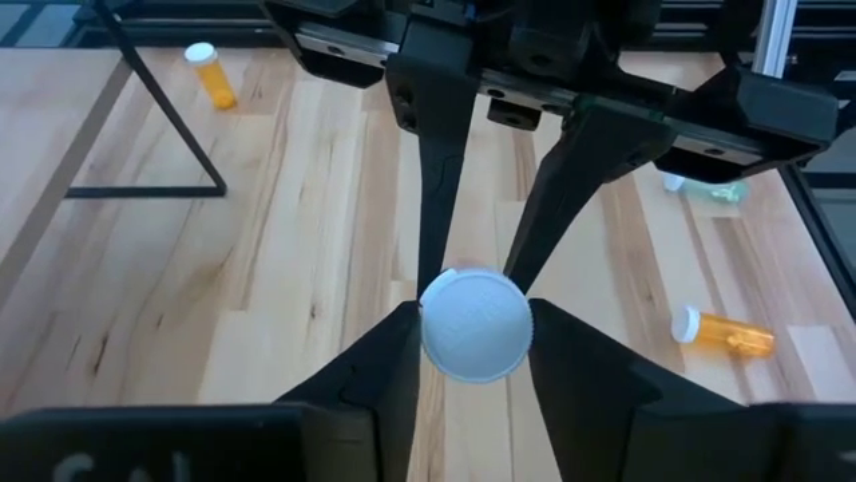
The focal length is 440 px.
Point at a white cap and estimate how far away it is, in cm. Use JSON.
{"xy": [476, 313], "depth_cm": 10.1}
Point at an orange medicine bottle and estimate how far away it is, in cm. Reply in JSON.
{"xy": [201, 54], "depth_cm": 39.9}
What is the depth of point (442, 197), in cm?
14.2
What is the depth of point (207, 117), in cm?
44.3
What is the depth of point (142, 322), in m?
0.332
